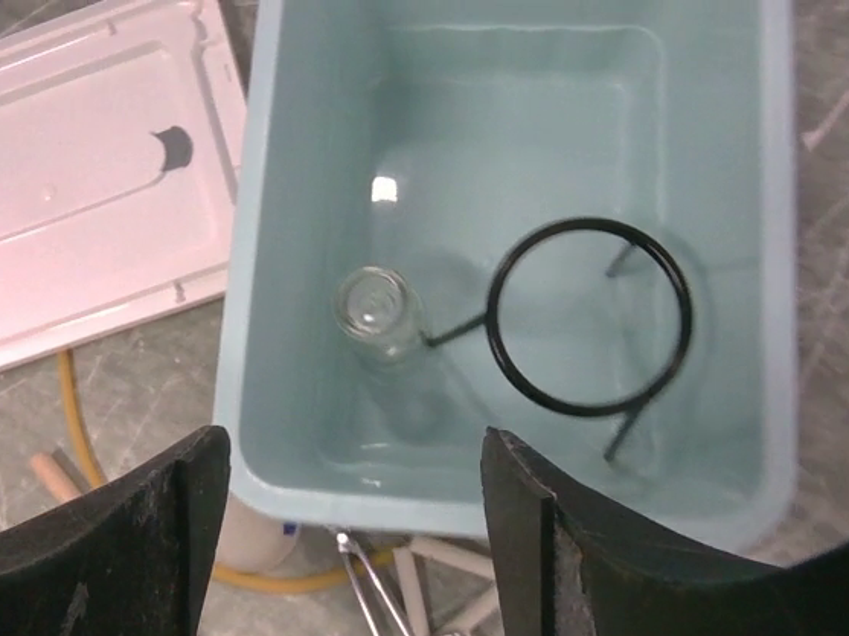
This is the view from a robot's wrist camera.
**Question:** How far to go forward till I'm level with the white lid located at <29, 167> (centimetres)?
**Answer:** About 30 centimetres, forward only.

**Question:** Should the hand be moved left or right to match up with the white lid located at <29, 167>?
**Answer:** Left, that's it.

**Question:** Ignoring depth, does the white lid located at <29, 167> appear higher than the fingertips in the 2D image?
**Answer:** Yes.

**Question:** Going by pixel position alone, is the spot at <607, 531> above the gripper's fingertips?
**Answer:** No.

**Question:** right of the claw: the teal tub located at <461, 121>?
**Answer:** yes

